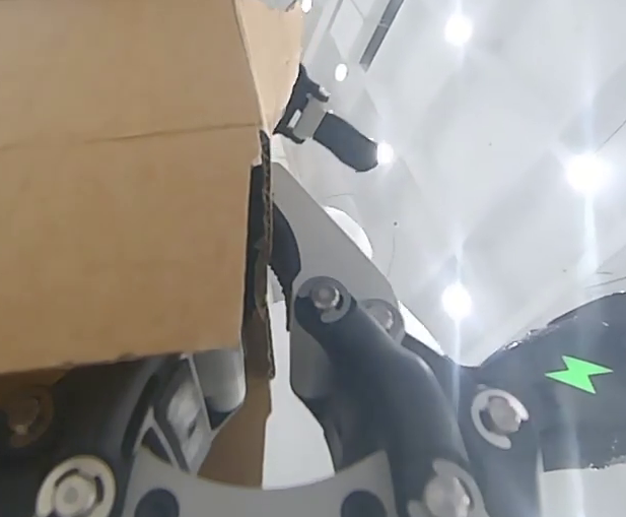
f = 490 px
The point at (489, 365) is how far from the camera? Maybe 2.1 ft.
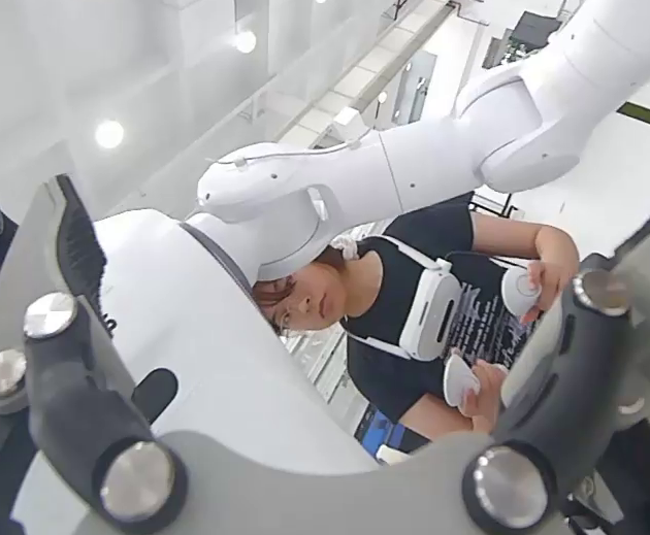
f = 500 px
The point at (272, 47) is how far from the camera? Maybe 17.7 ft.
